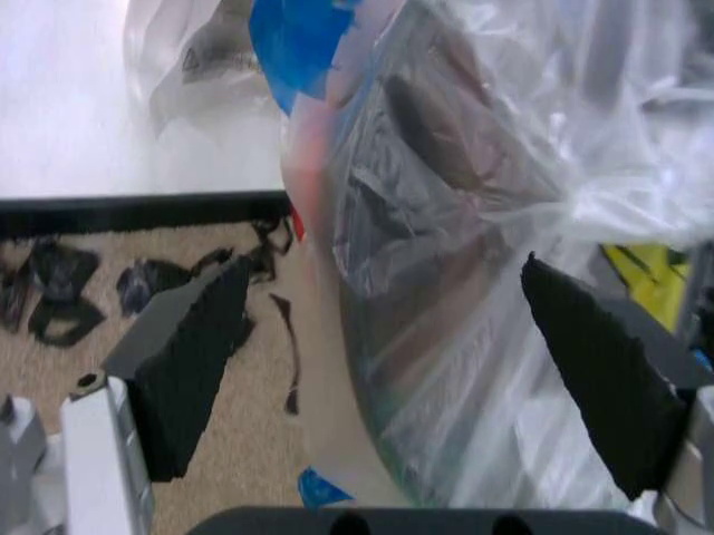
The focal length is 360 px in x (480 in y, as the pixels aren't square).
Query: Tell me how far it is between point <638, 270> and point <194, 196>. (Unit: centimetres) No need to be exact. Write numbers in words.
Result: fifty-one centimetres
Query: What is the direct line distance between point <93, 154> and point <183, 159>? (Unit: centimetres) No need to be exact. Write numbers in words.
Result: ten centimetres
Query: what's the real distance point <87, 114> to point <30, 38>
(Unit: centimetres) No need to be exact. Write numbers in words.
Result: seven centimetres
